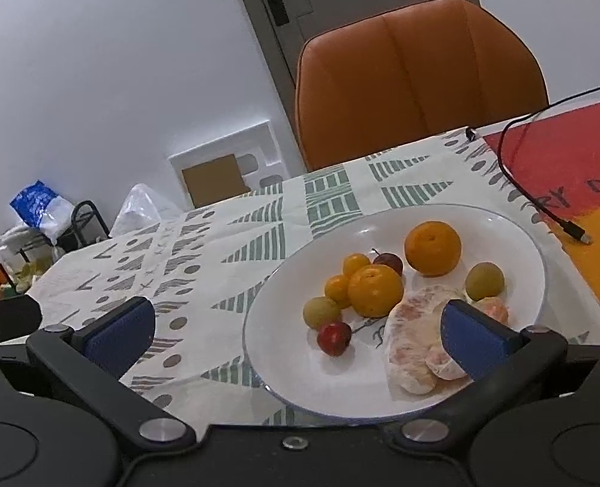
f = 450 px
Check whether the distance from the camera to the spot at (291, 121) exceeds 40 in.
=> yes
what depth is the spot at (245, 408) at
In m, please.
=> 0.292 m
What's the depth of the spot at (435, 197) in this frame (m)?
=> 0.436 m
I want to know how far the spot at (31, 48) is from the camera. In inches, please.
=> 62.4 in
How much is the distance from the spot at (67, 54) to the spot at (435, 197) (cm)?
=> 179.6 cm
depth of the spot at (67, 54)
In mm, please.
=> 1610 mm
